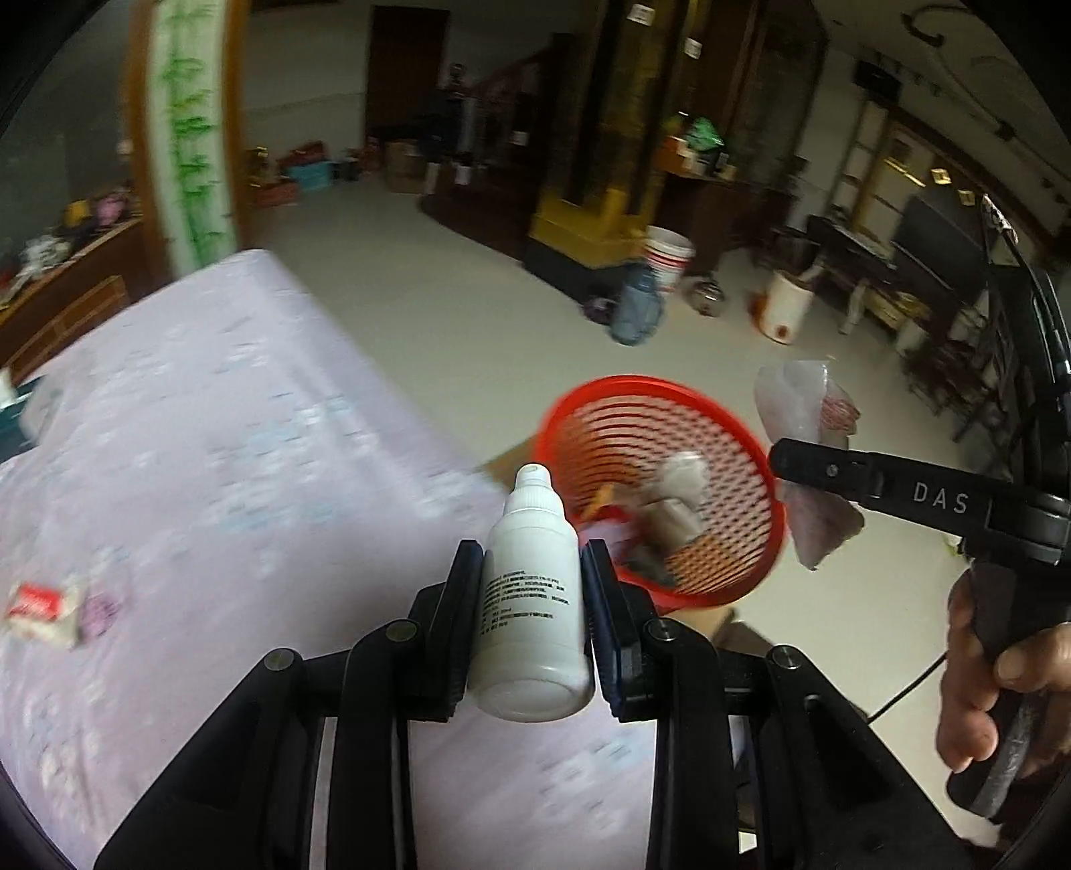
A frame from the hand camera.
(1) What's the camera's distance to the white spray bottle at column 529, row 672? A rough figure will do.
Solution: 8 cm
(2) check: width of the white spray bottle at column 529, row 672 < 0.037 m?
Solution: Yes
